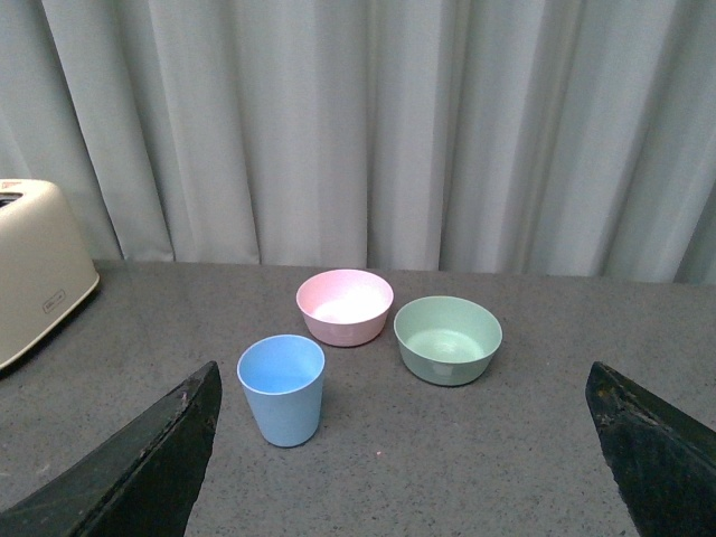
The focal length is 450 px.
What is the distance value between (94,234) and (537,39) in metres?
0.697

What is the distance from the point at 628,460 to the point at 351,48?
56.4 cm

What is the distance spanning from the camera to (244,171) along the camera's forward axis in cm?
64.5

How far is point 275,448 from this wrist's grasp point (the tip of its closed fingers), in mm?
355

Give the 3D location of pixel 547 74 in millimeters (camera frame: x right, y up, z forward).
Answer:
(245, 259, 574)

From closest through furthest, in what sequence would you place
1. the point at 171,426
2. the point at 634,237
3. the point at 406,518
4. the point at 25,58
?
1. the point at 171,426
2. the point at 406,518
3. the point at 25,58
4. the point at 634,237

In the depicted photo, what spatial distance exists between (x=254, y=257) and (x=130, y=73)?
309 millimetres

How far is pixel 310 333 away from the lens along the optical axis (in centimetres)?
56.5

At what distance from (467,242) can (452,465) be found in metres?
0.396

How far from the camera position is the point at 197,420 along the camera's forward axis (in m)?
0.086

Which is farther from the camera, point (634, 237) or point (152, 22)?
point (634, 237)

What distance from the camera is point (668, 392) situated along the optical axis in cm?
47.6

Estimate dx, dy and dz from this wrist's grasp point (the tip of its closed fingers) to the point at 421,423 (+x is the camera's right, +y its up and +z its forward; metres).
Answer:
(0.054, -0.125, 0.339)

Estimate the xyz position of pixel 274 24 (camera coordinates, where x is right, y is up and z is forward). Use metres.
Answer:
(-0.102, 0.305, 0.539)

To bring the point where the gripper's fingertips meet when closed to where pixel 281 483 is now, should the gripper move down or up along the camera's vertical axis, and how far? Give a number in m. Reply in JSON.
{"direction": "down", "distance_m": 0.159}

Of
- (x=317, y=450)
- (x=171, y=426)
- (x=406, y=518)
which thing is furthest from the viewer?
(x=317, y=450)

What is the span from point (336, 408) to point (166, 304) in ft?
1.020

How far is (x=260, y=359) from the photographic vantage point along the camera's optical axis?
416 mm

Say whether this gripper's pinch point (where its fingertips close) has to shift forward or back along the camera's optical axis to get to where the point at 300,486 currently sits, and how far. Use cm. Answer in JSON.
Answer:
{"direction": "forward", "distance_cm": 28.1}

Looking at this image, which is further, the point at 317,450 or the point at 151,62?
the point at 151,62

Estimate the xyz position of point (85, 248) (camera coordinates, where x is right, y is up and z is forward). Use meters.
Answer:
(-0.378, 0.035, 0.612)

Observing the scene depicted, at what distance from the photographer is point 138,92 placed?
606 millimetres

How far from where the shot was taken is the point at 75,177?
65.0 centimetres

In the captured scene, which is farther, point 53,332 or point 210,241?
point 210,241

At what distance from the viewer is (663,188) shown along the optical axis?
63.8 centimetres

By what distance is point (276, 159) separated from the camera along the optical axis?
63.4 centimetres

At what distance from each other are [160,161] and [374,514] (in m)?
0.556
